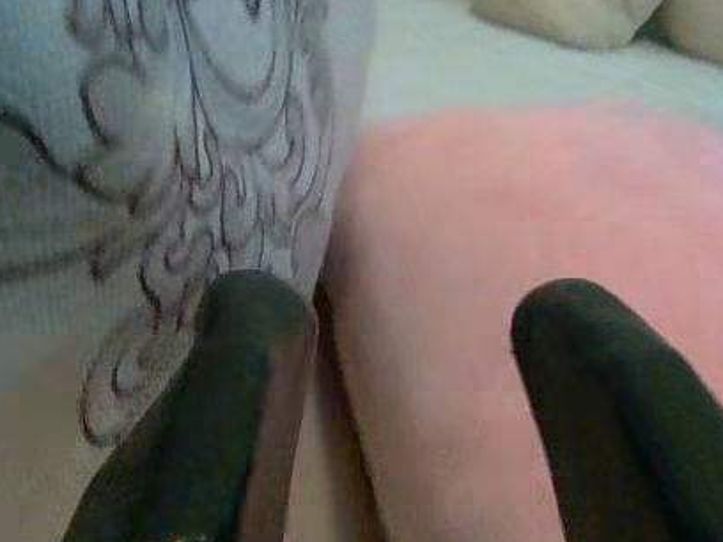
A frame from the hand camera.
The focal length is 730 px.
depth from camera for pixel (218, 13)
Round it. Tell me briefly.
0.13 metres or so.

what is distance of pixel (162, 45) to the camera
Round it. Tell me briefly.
Roughly 0.10 metres.

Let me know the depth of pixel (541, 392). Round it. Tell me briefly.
About 0.10 metres from the camera.

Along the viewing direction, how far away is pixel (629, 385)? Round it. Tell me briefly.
Roughly 0.07 metres from the viewpoint.

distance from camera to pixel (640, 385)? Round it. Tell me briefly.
Roughly 0.07 metres.

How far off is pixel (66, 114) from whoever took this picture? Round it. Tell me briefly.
0.08 metres, roughly.

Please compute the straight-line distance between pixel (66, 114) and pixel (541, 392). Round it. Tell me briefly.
Approximately 0.07 metres.

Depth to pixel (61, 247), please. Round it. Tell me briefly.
About 0.09 metres.

